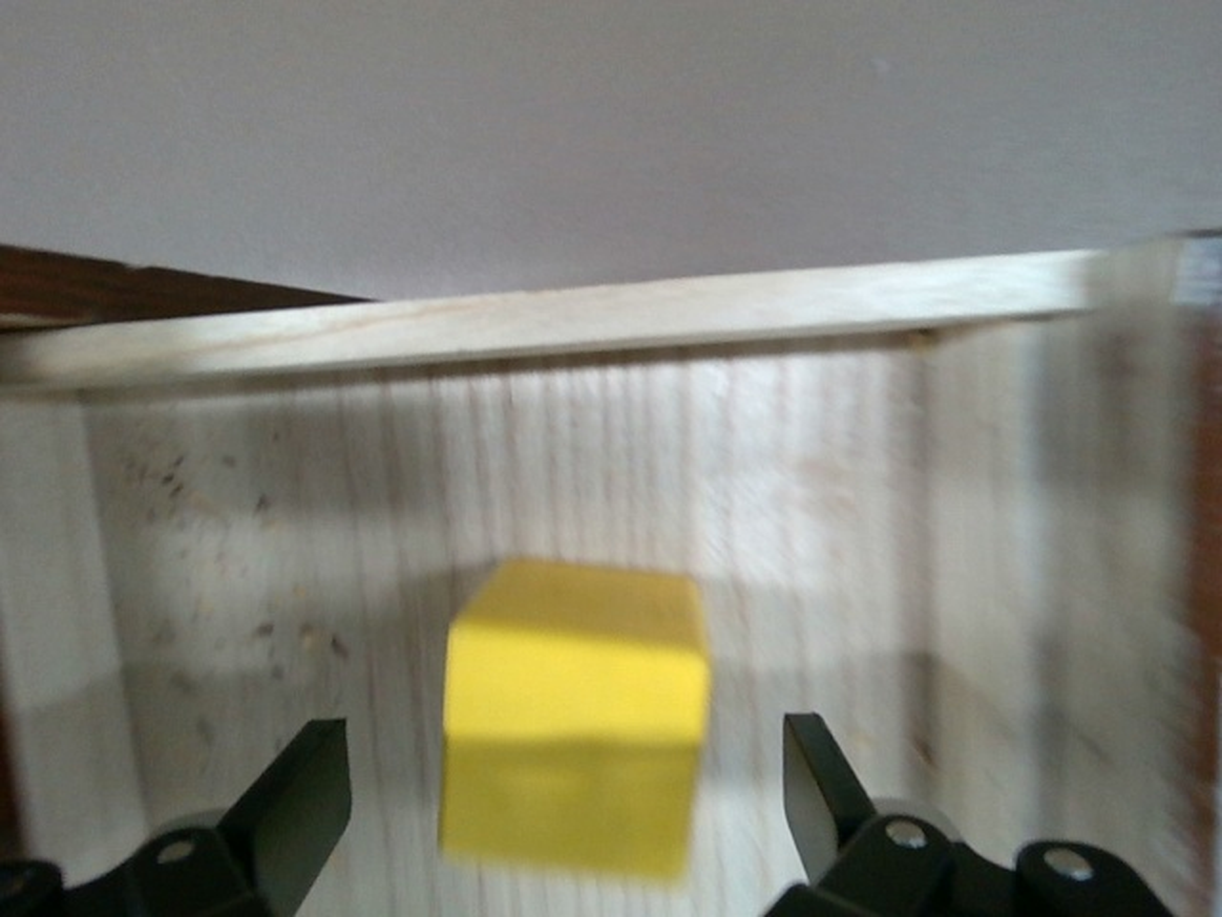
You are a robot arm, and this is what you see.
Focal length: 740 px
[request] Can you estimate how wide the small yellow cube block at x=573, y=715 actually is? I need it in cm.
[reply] 5.4
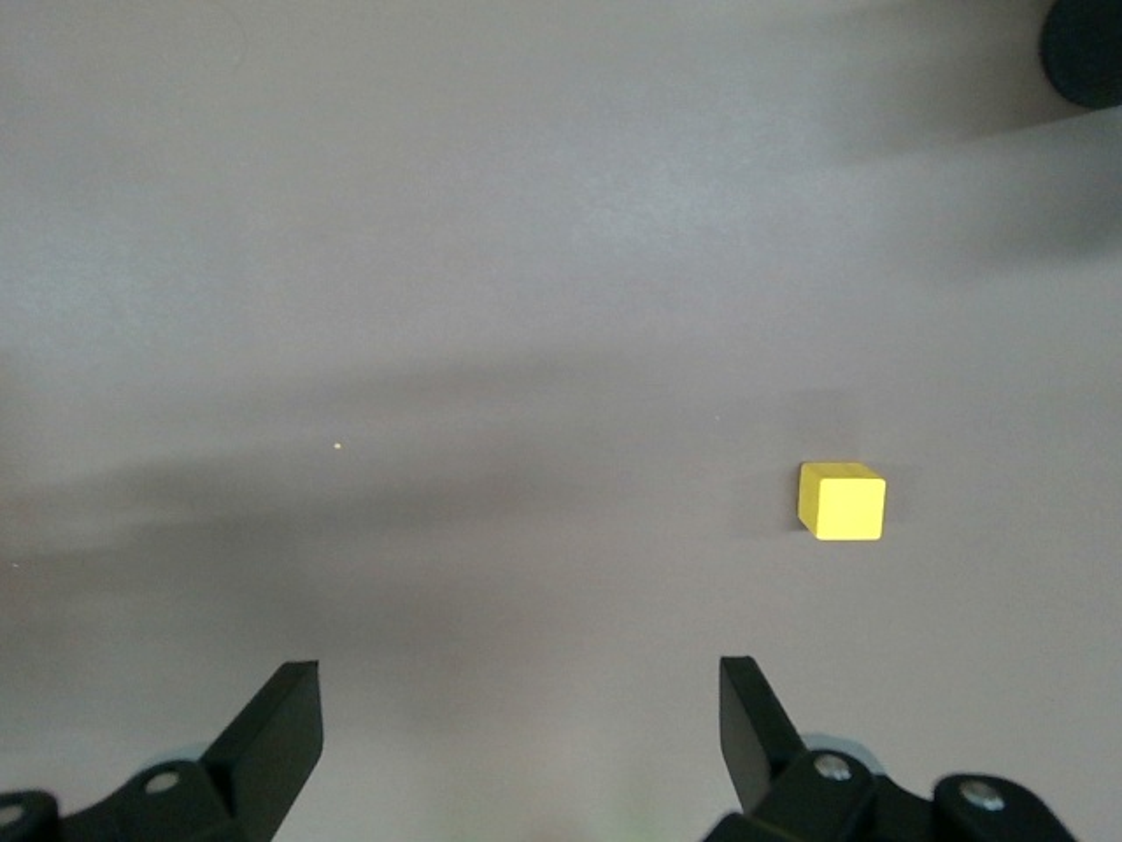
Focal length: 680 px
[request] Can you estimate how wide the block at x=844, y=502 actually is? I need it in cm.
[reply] 6.3
